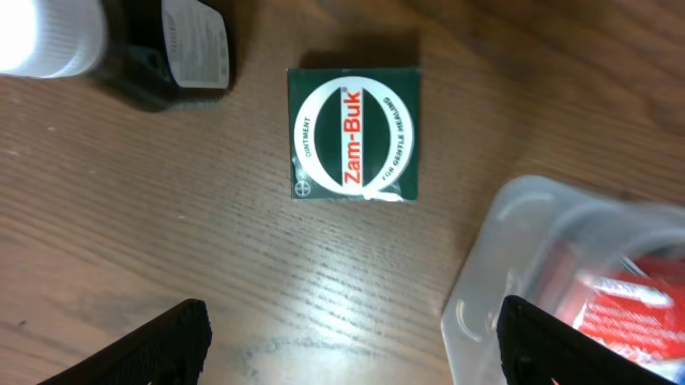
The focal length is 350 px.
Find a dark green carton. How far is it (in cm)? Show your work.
Location: (353, 106)
Edges: (353, 70), (353, 199)
Span in pixels = 199 - 70 = 129 px
True span: about 6.0 cm
Distance from the camera = focal length * true span / span in pixels = 350 * 6.0 / 129 = 16.3 cm
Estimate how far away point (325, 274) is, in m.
0.21
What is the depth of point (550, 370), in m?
0.07
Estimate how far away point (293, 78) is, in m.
0.16
